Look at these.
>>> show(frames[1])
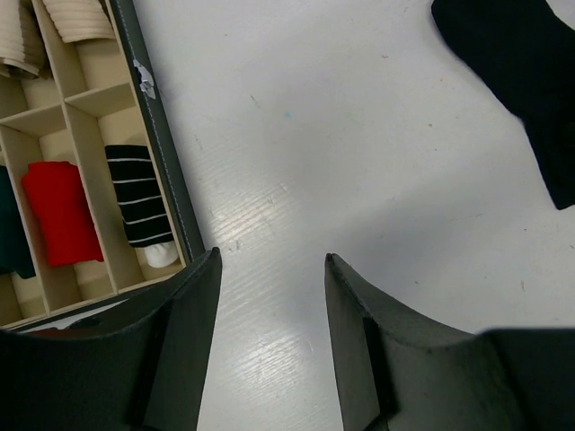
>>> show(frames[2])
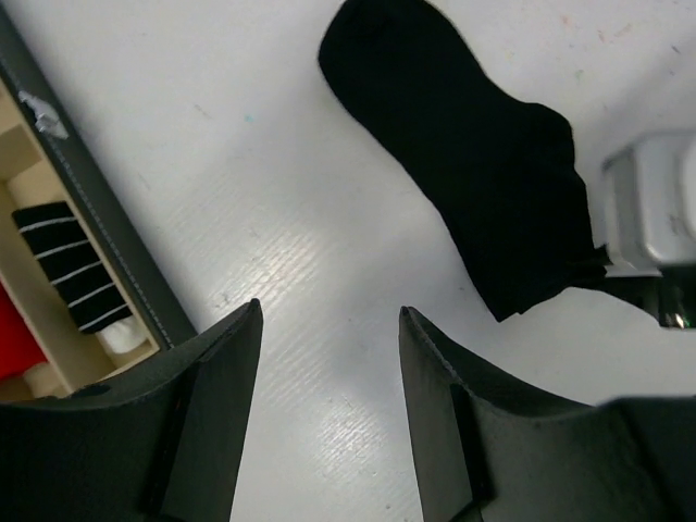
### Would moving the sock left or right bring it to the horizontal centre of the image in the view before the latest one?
Left

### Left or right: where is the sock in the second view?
Left

